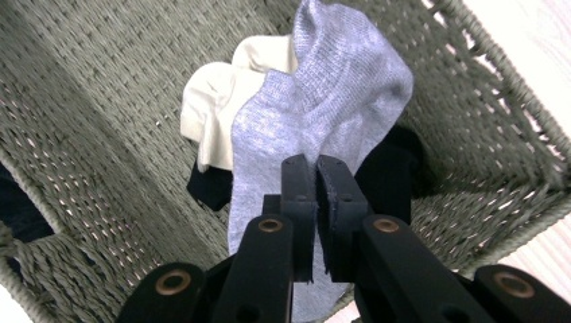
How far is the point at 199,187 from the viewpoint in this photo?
22.8cm

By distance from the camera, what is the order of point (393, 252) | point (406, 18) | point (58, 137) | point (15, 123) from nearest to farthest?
point (393, 252) < point (406, 18) < point (15, 123) < point (58, 137)

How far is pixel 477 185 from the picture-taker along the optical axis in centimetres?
19.4

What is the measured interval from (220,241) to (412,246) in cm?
22.0

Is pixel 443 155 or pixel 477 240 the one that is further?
pixel 443 155

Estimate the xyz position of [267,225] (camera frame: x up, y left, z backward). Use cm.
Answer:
(-1.6, 0.4, -7.4)

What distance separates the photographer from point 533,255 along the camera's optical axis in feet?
0.84

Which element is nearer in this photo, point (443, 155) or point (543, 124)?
point (543, 124)

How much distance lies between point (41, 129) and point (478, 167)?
33.9cm

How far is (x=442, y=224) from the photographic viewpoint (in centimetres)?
18.5

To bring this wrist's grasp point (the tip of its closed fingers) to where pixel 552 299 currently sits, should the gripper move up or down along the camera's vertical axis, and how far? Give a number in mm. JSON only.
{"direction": "down", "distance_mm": 18}

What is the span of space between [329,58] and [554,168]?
12.5 cm

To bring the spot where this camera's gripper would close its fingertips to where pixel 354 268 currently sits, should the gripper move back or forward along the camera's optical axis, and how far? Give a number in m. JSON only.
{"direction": "back", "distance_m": 0.032}

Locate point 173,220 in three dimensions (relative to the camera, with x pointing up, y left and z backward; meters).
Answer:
(-0.052, 0.100, -0.260)

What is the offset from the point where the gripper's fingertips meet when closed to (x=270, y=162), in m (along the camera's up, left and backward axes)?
(0.006, 0.015, -0.013)

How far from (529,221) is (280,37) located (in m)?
0.19

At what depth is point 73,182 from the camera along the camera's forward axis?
0.23m

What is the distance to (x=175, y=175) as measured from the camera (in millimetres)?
258

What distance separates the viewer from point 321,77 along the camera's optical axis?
0.12m

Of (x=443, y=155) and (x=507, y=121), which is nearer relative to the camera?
(x=507, y=121)

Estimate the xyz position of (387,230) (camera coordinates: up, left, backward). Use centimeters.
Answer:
(-1.7, -2.5, -7.0)

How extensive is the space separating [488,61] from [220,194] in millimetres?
183

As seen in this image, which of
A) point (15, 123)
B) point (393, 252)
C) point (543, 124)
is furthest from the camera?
point (15, 123)

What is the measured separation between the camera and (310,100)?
121 mm

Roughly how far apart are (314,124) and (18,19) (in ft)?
0.98

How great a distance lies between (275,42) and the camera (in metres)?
0.22

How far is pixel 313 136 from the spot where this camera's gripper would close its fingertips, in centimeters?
1.9
